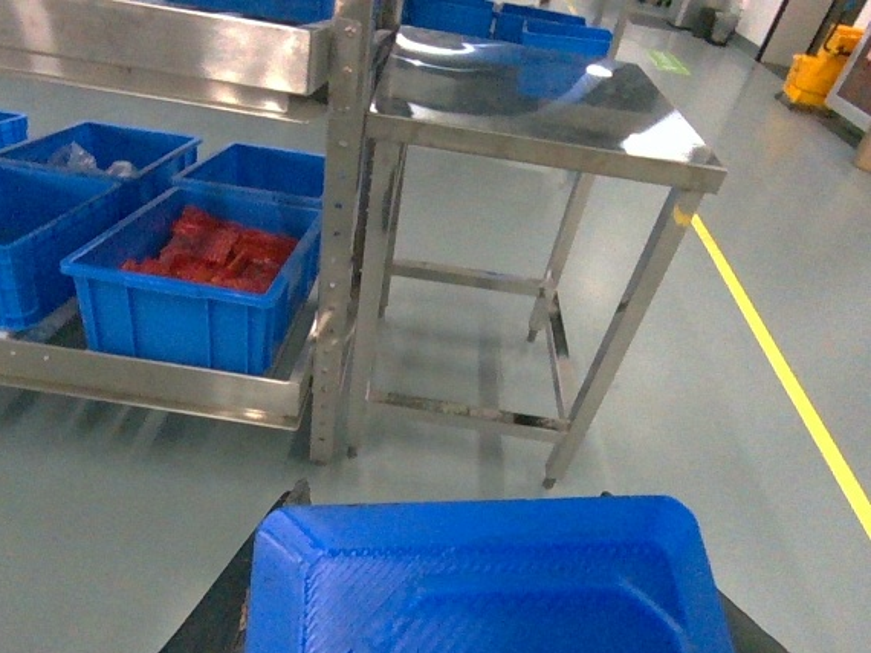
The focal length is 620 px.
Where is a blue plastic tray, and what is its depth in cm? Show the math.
Pixel: (489, 627)
Endpoints: (251, 614), (723, 614)
Apparent size = 723 - 251 = 472 px
Physical size: about 4.9 cm
Distance = focal length * physical size / apparent size = 620 * 4.9 / 472 = 6.4 cm
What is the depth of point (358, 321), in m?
1.17
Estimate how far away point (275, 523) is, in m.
0.07
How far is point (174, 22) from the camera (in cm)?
70.6
